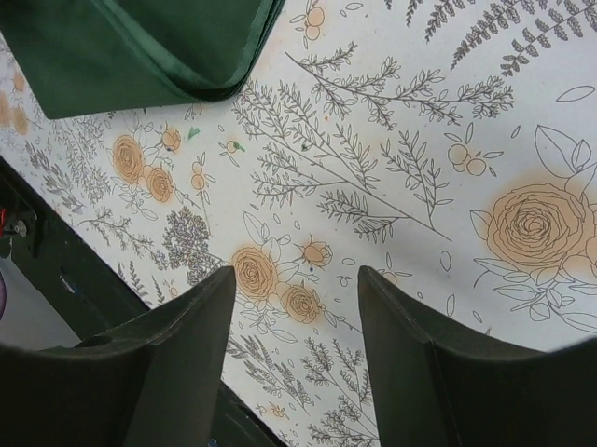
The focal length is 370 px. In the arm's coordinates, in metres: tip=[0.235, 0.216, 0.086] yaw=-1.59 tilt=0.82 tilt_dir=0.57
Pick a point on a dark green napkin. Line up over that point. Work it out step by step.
Dark green napkin: pixel (91, 56)
Where the gripper would land: (362, 237)
Offset right in the picture: about -0.164 m
Offset up in the picture: about 0.106 m
Picture right, in the arm's axes = (cos(yaw), sin(yaw)) = (cos(-1.59), sin(-1.59)) = (-0.019, -1.000)
Picture up, in the arm's axes = (-sin(yaw), cos(yaw)) = (1.000, -0.019)
Move = offset right * picture right + offset up * picture up = -0.164 * (-0.019, -1.000) + 0.106 * (1.000, -0.019) = (0.109, 0.162) m
Target = tip + move = (0.235, 0.216) + (0.109, 0.162) = (0.344, 0.378) m
Distance to move = sqrt(0.109^2 + 0.162^2) = 0.195 m
Lined up already (within 0.02 m)? 0.195 >= 0.02, so no
